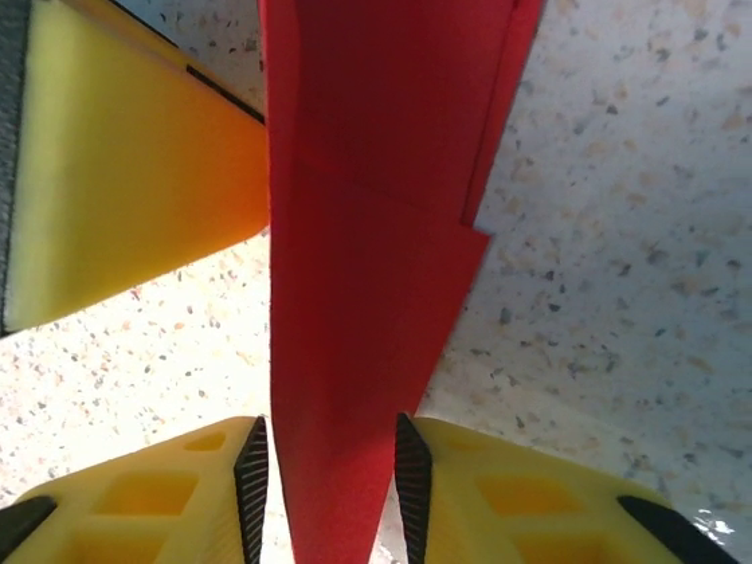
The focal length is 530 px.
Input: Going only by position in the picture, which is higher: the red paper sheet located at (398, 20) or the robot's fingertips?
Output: In the picture, the red paper sheet located at (398, 20) appears higher than the robot's fingertips.
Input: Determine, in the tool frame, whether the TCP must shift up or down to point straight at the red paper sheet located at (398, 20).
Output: You'd move up.
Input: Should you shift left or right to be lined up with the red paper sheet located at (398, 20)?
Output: Right for the red paper sheet located at (398, 20).
